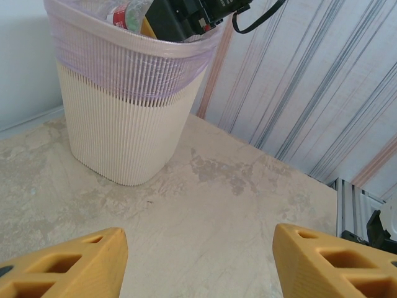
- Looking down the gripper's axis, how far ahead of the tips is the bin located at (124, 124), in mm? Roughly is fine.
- Approx. 290 mm
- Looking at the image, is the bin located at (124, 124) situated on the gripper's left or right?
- Left
